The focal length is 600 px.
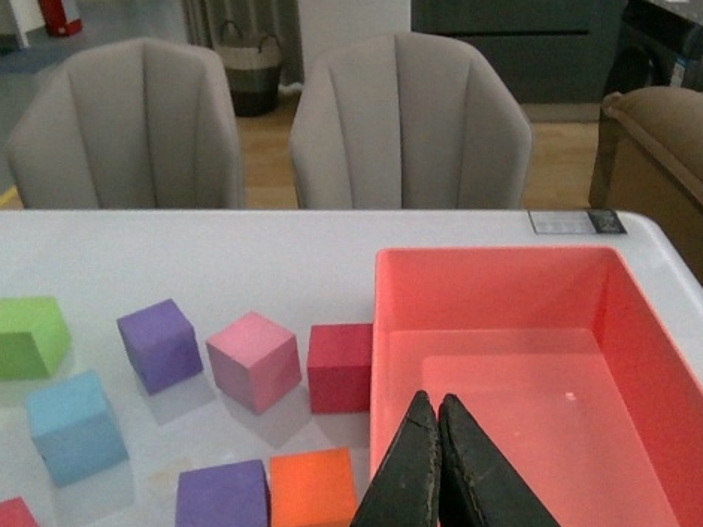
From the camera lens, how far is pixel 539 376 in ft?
1.89

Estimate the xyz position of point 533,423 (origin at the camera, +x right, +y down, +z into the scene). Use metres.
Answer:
(0.166, 0.145, 0.527)

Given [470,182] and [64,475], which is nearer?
[64,475]

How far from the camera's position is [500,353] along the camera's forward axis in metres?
0.61

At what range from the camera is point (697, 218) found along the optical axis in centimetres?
121.5

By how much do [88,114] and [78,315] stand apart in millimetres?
660

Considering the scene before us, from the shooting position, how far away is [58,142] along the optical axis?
1.20 metres

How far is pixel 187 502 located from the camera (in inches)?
16.07

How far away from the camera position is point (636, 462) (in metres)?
0.48

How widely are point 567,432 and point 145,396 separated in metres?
0.40

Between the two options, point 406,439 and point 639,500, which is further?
point 639,500

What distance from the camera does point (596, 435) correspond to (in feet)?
1.68

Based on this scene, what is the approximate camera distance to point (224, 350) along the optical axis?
1.797ft

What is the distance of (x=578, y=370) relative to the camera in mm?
582

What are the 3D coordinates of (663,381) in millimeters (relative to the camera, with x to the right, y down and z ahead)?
(255, 96, 466)

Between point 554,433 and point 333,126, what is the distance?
78.2 centimetres

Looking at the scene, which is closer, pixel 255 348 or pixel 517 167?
pixel 255 348

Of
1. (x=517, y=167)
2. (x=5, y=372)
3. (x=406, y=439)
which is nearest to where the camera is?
(x=406, y=439)

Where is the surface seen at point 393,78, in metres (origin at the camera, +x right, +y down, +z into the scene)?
(0.082, -0.356, 1.151)

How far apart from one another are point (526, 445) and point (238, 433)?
25.8cm

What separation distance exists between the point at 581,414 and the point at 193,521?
0.35 metres

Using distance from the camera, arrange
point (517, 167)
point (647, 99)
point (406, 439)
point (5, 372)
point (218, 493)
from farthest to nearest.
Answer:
1. point (647, 99)
2. point (517, 167)
3. point (5, 372)
4. point (218, 493)
5. point (406, 439)

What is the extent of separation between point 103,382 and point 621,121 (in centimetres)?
149.1
